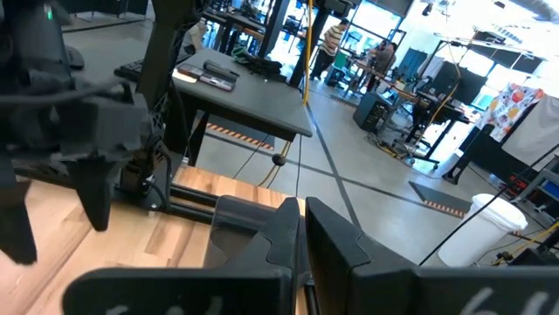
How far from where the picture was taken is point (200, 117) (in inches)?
36.45

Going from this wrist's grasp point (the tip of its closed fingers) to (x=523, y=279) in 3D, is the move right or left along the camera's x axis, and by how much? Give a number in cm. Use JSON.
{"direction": "right", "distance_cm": 2.1}

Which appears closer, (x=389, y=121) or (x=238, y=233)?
(x=238, y=233)

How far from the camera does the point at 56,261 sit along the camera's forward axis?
404 millimetres

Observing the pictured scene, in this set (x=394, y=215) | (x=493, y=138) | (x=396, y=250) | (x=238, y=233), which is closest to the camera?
(x=238, y=233)

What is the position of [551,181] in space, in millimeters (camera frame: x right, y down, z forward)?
(4015, 318, 4092)

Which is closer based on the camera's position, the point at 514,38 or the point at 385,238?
the point at 385,238

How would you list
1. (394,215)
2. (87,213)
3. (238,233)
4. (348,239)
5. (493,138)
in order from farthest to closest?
1. (493,138)
2. (394,215)
3. (238,233)
4. (87,213)
5. (348,239)

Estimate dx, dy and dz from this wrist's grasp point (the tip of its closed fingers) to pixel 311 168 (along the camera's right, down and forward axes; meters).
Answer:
(0.355, 0.074, 2.899)

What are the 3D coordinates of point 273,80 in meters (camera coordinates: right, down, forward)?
(-0.013, -0.338, 1.202)

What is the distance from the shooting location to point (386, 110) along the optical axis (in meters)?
4.893

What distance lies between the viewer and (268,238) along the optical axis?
0.232ft

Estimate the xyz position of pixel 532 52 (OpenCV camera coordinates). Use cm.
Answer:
(414.7, -174.5, 454.6)

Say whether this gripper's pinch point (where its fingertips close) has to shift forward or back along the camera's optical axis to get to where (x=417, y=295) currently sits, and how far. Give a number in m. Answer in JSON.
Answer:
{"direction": "back", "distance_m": 0.069}

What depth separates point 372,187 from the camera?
3166mm

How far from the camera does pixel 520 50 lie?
4588mm

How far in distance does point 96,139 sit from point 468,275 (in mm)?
244

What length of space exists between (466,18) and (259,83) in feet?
17.524

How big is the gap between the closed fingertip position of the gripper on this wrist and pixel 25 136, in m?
0.219

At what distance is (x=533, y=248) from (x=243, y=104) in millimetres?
2227

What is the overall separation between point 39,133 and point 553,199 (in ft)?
19.642

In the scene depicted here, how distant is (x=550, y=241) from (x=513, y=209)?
372 millimetres

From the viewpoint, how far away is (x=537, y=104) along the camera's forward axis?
15.577 ft

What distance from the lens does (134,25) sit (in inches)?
198.49

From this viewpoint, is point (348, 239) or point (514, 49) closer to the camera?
point (348, 239)

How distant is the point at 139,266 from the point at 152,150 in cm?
19.6

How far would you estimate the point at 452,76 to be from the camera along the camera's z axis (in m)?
3.984
